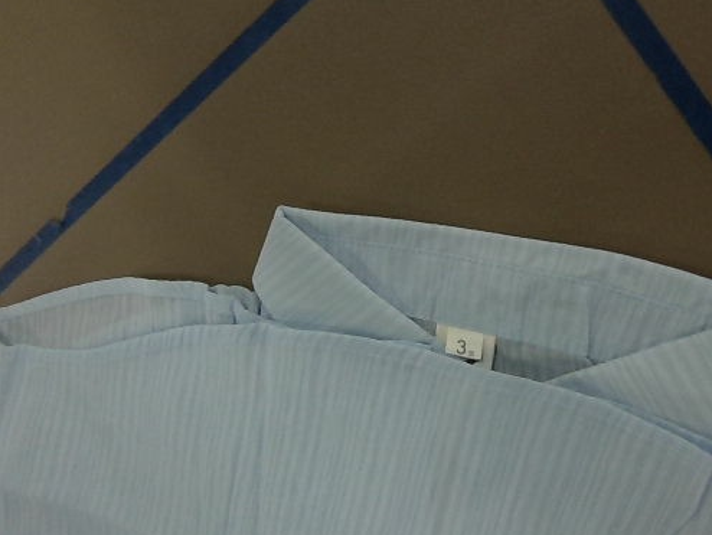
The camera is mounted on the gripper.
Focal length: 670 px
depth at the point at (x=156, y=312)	33 centimetres
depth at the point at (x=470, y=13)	26 centimetres
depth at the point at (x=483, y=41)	26 centimetres
